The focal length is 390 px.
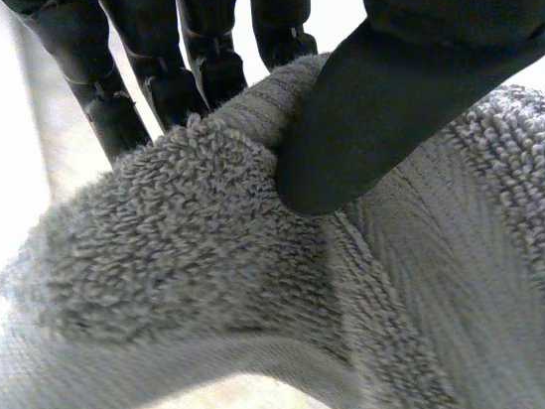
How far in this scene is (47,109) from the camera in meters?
0.878

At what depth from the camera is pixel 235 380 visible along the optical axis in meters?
0.530

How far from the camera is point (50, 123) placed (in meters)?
0.857

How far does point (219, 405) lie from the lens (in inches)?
20.35

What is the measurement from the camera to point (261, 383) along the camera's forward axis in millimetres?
523

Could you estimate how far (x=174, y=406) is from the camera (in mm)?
524

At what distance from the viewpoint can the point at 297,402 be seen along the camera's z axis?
0.506m

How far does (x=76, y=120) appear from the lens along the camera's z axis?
86.2 cm
